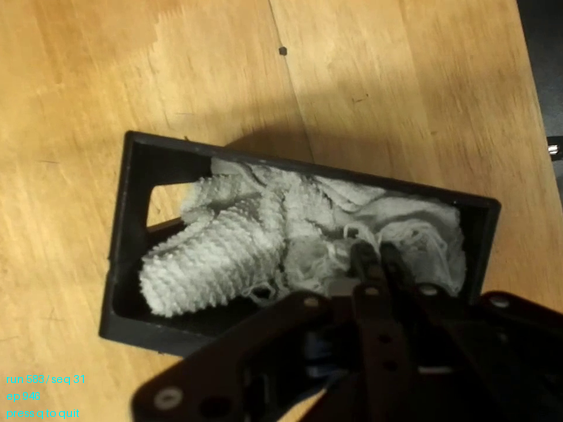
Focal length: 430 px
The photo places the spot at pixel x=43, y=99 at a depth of 0.301 m.
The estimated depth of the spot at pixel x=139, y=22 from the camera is 0.287 m.
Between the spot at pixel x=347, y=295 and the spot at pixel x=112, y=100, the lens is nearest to the spot at pixel x=347, y=295.
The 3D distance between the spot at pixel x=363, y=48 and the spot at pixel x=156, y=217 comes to 0.176 m.
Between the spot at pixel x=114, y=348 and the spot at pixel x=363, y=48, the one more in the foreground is the spot at pixel x=363, y=48.
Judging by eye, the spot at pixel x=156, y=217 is 0.298 m from the camera.
